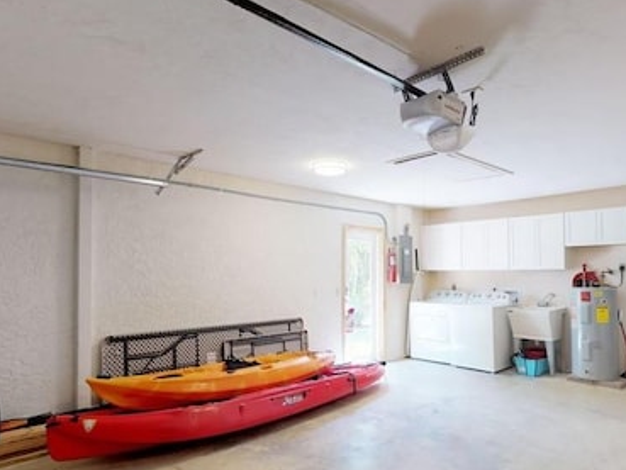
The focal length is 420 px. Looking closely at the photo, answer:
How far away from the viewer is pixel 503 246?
6.02 meters

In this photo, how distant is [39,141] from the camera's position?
3.65 meters

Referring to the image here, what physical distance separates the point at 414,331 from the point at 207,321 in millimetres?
3413

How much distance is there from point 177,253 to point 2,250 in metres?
1.43

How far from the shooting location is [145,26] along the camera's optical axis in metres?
1.96

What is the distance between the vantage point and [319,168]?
4293mm

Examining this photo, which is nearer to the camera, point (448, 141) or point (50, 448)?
point (448, 141)

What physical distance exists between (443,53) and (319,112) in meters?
0.98

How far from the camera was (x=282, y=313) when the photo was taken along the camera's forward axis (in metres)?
5.18

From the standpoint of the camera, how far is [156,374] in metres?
3.77

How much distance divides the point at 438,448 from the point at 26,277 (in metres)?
3.59

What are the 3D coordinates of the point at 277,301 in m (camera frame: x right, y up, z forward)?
(-0.43, -0.82, 5.14)

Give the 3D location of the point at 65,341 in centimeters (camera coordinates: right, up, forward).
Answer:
(-211, -93, 362)

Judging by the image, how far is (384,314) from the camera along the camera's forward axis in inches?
249

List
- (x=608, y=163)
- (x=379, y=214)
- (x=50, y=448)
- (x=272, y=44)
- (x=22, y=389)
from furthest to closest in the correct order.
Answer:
(x=379, y=214)
(x=608, y=163)
(x=22, y=389)
(x=50, y=448)
(x=272, y=44)

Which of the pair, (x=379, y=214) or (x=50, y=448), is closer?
(x=50, y=448)

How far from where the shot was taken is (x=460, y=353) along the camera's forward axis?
588 centimetres

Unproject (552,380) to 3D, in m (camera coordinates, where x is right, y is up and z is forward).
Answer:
(3.01, -1.84, 5.13)

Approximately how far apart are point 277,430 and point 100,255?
7.32ft

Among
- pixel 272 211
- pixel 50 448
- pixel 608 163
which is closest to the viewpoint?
pixel 50 448

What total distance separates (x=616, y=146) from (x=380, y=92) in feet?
8.13

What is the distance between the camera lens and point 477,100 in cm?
271

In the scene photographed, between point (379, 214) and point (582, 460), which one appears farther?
point (379, 214)
